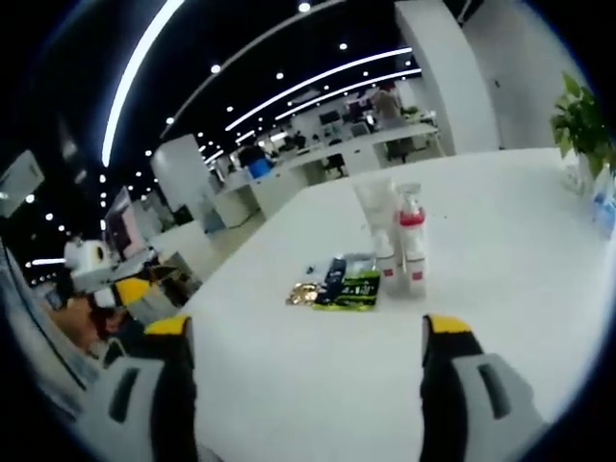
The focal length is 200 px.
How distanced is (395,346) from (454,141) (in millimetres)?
2555

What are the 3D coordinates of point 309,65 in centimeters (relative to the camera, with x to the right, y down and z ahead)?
(2.4, -363.7, 340.0)

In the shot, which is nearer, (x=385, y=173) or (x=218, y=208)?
(x=385, y=173)

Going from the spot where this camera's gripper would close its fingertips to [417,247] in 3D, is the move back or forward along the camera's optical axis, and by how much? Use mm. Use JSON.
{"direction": "forward", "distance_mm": 115}

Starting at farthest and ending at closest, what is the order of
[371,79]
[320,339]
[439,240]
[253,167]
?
1. [371,79]
2. [253,167]
3. [439,240]
4. [320,339]

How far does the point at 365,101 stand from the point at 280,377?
5.01 m

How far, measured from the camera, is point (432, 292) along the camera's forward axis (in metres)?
0.27

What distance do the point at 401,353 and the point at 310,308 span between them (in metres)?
0.19

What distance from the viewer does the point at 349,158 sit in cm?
218.0

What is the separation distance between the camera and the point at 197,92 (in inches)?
95.27

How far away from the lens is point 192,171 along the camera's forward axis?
398.6cm

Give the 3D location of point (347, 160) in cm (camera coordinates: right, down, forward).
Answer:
(45.6, -79.8, 220.5)

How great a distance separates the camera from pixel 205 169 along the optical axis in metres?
4.24

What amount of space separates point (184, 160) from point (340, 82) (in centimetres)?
449.9

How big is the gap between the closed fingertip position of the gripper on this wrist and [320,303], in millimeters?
239

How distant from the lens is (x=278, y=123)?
17.157 ft

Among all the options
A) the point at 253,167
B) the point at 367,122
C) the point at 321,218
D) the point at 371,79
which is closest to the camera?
the point at 321,218

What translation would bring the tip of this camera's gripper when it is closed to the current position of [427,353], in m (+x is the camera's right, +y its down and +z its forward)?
(0.040, -0.002, -0.064)

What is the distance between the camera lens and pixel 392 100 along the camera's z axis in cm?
303.9

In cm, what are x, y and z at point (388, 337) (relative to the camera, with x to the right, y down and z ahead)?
(11.3, 15.2, 23.9)

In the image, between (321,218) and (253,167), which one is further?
(253,167)

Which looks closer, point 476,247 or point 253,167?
point 476,247

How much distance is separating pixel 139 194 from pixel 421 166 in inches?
239.67

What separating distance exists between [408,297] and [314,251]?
0.29 meters

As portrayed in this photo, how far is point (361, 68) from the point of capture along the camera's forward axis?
403.5cm

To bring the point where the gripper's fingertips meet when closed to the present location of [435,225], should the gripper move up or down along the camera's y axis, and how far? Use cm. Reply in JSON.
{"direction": "up", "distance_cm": 6.4}

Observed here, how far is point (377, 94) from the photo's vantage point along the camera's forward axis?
3143 millimetres
